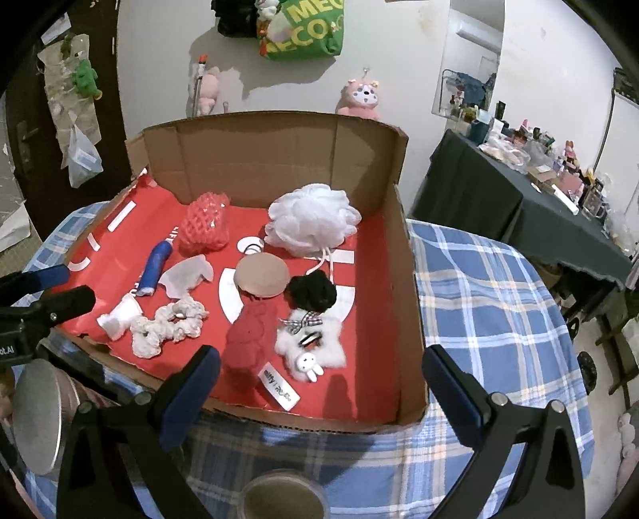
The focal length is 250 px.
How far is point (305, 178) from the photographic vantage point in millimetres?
287

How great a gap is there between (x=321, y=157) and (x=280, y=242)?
11.4 centimetres

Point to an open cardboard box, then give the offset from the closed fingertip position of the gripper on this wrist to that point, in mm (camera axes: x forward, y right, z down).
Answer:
(411, 304), offset (27, 60, -18)

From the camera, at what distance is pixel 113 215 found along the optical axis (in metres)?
0.231

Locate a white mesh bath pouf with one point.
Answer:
[312,220]

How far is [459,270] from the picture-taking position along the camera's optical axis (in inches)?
10.32

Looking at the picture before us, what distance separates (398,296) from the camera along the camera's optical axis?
0.609ft

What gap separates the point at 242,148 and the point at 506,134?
1147mm

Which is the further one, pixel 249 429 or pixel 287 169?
pixel 287 169

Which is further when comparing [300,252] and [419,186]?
[419,186]

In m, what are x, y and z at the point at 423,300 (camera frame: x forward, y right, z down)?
(0.242, 0.108, 0.024)

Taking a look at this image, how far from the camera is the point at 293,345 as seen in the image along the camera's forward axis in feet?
0.605

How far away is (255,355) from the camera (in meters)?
0.158

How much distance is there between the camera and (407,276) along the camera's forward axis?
0.568 feet

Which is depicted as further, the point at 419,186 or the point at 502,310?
the point at 419,186

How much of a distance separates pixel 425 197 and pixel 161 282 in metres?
1.245

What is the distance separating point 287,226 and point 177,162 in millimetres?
210

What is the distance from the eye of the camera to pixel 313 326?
19.9 centimetres

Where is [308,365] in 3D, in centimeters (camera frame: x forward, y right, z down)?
(16.9, -0.8, 6.4)
